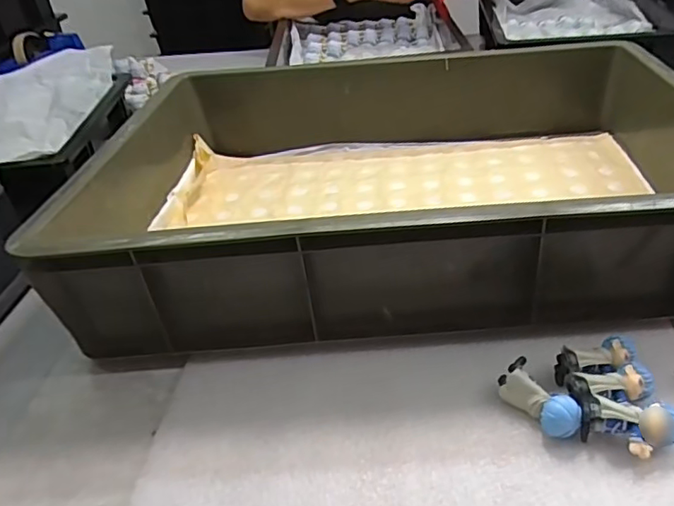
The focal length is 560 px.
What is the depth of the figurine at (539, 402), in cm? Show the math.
Edges: (506, 371), (577, 433)
Physical span: about 6.7 cm
Apparent span = sqrt((577 - 506)^2 + (433 - 371)^2) = 94 px
Distance from the camera = focal length * physical span / apparent span = 560 * 6.7 / 94 = 39.9 cm
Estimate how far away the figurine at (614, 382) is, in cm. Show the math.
Edges: (564, 378), (648, 396)
Physical span: about 6.1 cm
Apparent span = sqrt((648 - 564)^2 + (396 - 378)^2) = 86 px
Distance from the camera = focal length * physical span / apparent span = 560 * 6.1 / 86 = 39.7 cm
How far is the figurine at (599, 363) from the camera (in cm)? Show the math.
Edges: (554, 371), (635, 350)
Physical span: about 6.3 cm
Apparent span = sqrt((635 - 554)^2 + (371 - 350)^2) = 84 px
Distance from the camera = focal length * physical span / apparent span = 560 * 6.3 / 84 = 42.0 cm
